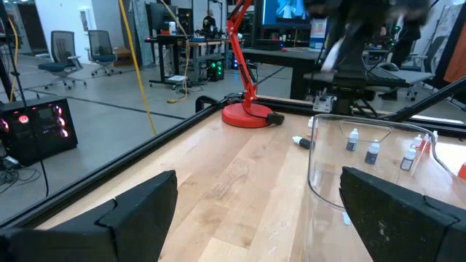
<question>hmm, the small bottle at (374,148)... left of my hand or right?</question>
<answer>right</answer>
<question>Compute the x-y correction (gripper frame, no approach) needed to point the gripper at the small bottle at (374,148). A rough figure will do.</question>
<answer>26 cm right; 13 cm down</answer>
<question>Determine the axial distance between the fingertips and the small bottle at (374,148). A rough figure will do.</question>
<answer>~32 cm</answer>
